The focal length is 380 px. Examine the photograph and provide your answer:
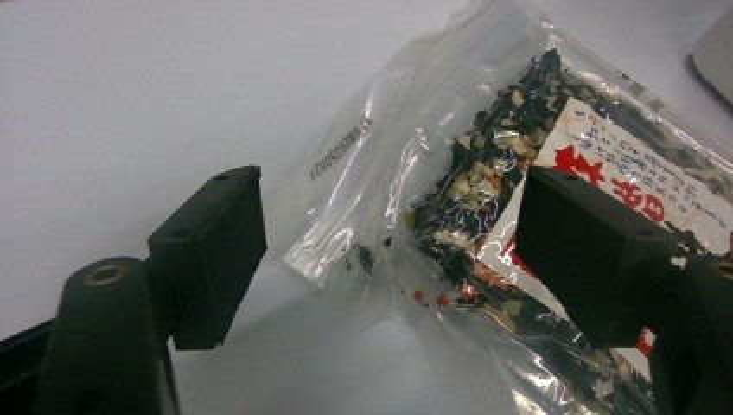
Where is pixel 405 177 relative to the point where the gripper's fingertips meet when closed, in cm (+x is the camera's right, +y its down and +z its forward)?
(0.9, -0.6, 2.7)

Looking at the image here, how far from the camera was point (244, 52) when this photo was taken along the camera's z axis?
0.163 m

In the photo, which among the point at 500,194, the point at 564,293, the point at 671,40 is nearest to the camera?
the point at 564,293

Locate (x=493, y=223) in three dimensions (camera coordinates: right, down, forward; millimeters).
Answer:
(45, 6, 132)

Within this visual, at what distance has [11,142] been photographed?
127 mm

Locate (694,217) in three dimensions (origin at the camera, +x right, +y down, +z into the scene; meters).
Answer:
(0.135, 0.004, 0.154)

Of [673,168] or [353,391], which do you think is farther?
[673,168]

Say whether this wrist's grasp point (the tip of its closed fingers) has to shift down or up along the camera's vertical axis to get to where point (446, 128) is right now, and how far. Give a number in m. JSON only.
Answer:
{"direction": "up", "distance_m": 0.026}

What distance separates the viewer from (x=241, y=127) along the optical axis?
147 mm

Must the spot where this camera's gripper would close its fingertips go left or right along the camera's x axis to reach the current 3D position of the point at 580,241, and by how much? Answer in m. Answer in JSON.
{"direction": "right", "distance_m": 0.044}

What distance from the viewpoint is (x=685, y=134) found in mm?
179

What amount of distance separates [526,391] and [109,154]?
0.160 meters

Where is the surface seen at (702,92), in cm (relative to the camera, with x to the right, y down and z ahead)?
(19.4, -6.7, 21.5)

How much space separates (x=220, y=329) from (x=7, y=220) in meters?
0.093

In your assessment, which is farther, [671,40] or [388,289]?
[671,40]

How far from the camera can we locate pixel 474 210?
0.134 metres

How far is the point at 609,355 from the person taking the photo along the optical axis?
11.8 centimetres

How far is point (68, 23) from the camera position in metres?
0.151

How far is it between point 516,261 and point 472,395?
0.046 m

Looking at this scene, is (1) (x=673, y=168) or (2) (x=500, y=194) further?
(1) (x=673, y=168)

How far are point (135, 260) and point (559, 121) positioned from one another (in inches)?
6.37

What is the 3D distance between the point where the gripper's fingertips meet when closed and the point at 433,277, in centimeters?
3.5

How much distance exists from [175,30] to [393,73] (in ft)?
0.315

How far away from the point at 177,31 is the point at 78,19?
0.124 ft

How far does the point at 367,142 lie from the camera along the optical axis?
145mm

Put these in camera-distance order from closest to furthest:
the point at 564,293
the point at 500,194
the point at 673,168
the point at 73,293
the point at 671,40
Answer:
the point at 73,293, the point at 564,293, the point at 500,194, the point at 673,168, the point at 671,40

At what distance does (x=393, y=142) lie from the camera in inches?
5.63
